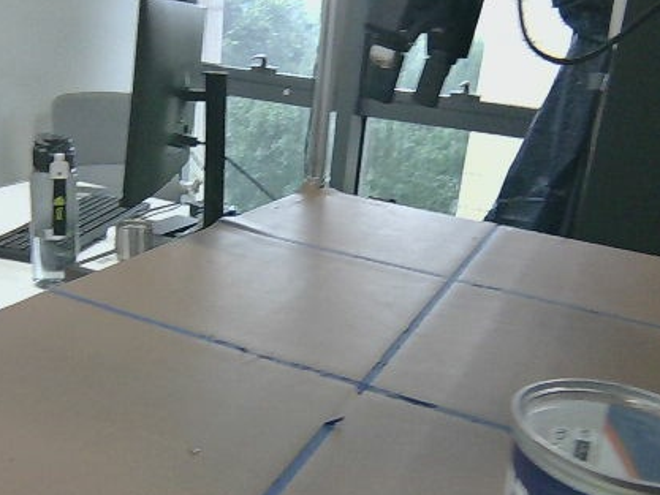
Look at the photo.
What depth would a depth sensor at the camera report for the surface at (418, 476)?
591 mm.

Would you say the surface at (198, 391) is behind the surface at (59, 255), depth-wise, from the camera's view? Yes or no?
No.

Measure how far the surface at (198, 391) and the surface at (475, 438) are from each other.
257 mm.

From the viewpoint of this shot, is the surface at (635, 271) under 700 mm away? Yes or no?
No.

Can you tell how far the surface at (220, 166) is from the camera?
1402 mm.

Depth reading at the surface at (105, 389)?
662 mm.

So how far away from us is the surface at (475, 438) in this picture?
661 mm.

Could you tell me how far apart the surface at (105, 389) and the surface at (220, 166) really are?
793 mm.

